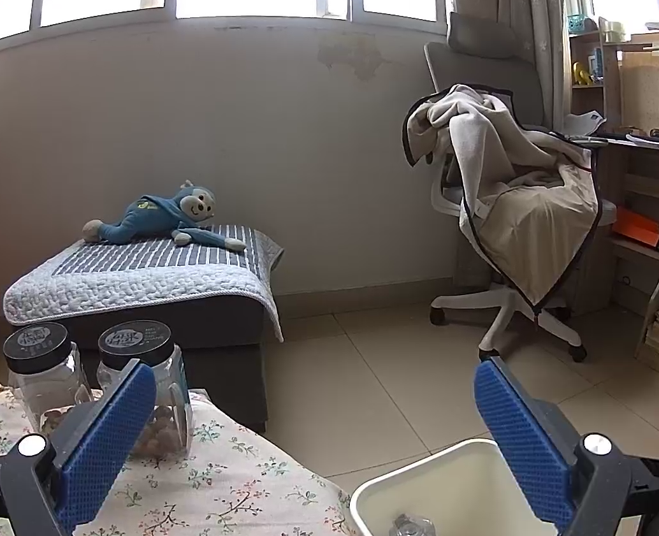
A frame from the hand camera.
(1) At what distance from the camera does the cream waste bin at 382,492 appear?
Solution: About 40 centimeters.
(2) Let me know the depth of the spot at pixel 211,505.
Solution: That's 36 centimeters.
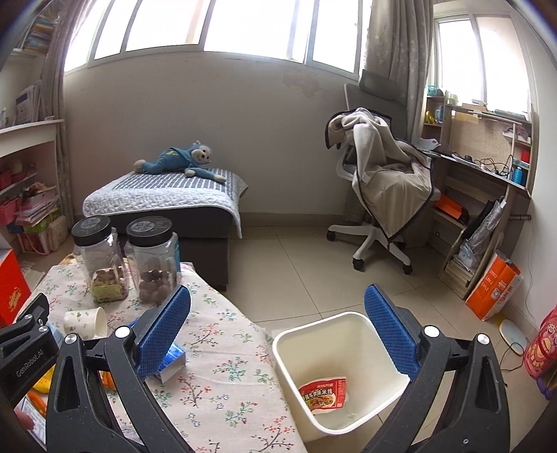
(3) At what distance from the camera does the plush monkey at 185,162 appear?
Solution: About 85 centimeters.
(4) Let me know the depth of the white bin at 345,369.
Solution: That's 44 centimeters.
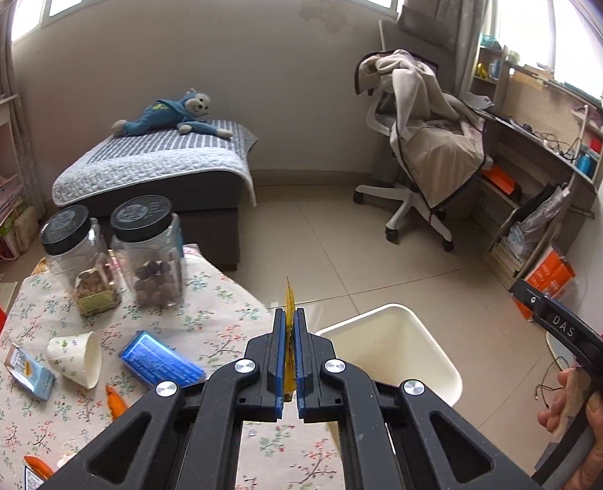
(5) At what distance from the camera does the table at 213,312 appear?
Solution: About 37 centimeters.
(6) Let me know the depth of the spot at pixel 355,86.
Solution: That's 91 centimeters.
